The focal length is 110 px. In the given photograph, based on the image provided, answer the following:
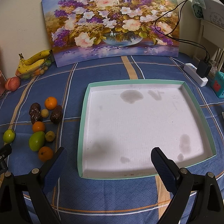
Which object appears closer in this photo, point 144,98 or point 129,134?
point 129,134

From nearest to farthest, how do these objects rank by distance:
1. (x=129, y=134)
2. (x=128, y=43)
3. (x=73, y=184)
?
1. (x=73, y=184)
2. (x=129, y=134)
3. (x=128, y=43)

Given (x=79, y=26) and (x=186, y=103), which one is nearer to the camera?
(x=186, y=103)

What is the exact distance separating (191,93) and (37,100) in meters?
0.485

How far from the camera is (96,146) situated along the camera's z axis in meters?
0.211

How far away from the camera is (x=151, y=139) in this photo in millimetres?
210

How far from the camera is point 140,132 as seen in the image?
221 mm

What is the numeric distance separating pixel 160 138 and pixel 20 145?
36.4cm

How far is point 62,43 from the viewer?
0.357 metres

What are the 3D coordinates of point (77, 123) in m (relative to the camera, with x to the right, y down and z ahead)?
(-0.082, 0.027, 0.246)

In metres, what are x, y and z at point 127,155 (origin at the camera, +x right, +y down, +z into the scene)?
(0.030, 0.082, 0.195)

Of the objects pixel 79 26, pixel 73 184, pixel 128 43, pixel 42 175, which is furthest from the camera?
pixel 128 43

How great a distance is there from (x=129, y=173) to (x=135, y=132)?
0.085 meters

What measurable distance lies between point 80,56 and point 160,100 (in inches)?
14.30

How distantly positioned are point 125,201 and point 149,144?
0.120 m

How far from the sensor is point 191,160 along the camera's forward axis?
0.170 m

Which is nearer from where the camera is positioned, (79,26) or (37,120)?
(37,120)

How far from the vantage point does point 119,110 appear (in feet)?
0.844

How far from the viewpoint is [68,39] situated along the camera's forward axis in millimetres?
353

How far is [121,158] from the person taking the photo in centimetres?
19.2

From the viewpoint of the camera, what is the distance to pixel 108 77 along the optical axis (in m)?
0.333

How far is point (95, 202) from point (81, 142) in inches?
4.74

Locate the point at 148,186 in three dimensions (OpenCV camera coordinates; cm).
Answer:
(6.9, 13.5, 15.5)
